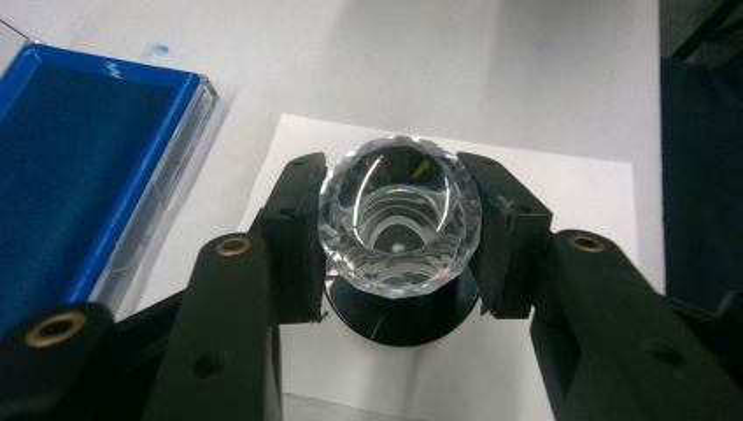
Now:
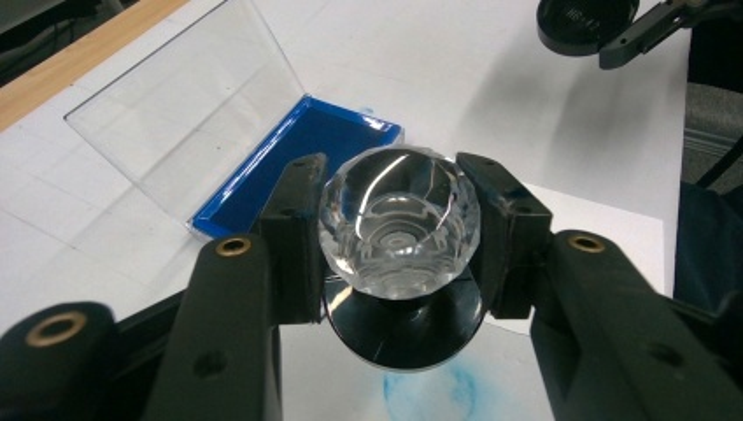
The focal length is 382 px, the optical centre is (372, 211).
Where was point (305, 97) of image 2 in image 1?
[30, 46]
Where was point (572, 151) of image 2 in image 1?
[492, 61]
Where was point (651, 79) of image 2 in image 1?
out of view
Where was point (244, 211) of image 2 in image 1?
out of view
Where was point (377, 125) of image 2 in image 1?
[156, 78]
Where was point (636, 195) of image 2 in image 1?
[598, 121]
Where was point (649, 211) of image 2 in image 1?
[619, 146]
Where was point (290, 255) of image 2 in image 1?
on the gripper
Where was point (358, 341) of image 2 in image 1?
moved
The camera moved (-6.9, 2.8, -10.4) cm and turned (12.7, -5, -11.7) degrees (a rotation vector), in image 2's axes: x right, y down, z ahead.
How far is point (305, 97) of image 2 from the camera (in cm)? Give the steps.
In image 1: (30, 46)
Lens distortion: small
Corrected for the turn = (30, 46) rotated by (-12.7, 5, 11.7) degrees = (135, 93)
Disparity in x = 135 - 305 = -170 px
Pixels from centre = 135 - 372 = -237 px
Depth = (focal length * move right - pixels from centre * move ahead) / disparity = (382 * (-6.9) - (-237) * (-10.4)) / (-170) = (-2635.8 - 2464.8) / (-170) = -5100.6 / (-170) = 30.0 cm
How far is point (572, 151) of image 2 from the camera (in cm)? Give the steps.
In image 1: (492, 61)
Lens distortion: small
Corrected for the turn = (492, 61) rotated by (-12.7, 5, 11.7) degrees = (541, 178)
Disparity in x = 541 - 572 = -31 px
Pixels from centre = 541 - 372 = 169 px
Depth = (focal length * move right - pixels from centre * move ahead) / disparity = (382 * (-6.9) - 169 * (-10.4)) / (-31) = (-2635.8 - (-1757.6)) / (-31) = -878.2 / (-31) = 28.3 cm
